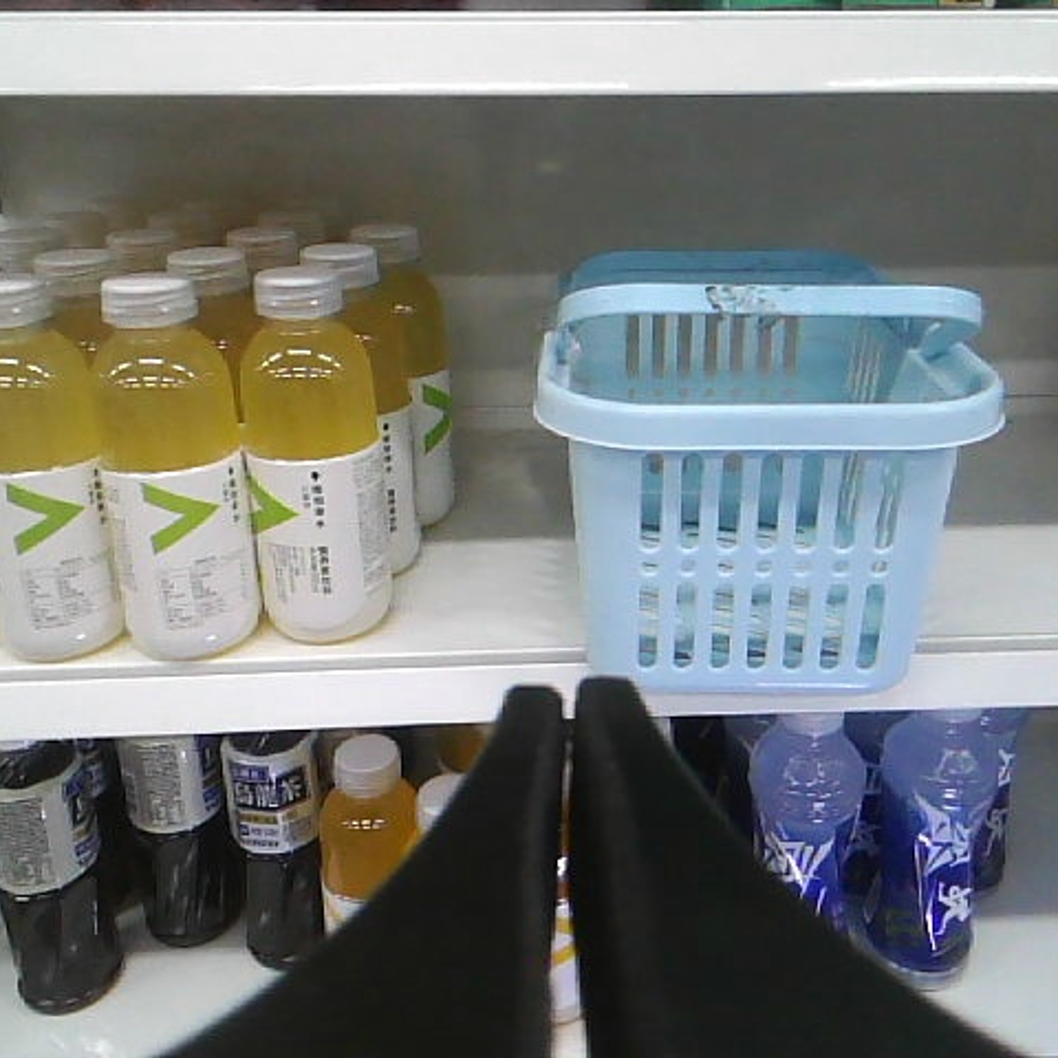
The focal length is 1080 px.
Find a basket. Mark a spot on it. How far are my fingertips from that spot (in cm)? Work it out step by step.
Where the fingertips would meet: pixel (569, 757), depth ~ 12.0 cm
Basket: pixel (765, 430), depth ~ 43.0 cm
Ahead = object depth - fingertip depth = 43.0 - 12.0 = 31.0 cm
Right of the fingertips ~ 7.8 cm
Down from the fingertips ~ -5.2 cm
Straight-line distance = sqrt(ahead**2 + right**2 + down**2) = sqrt(31.0**2 + 7.8**2 + (-5.2)**2) = 32.4 cm
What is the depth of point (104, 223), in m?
0.67
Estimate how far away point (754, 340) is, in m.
0.67
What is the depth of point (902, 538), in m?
0.47
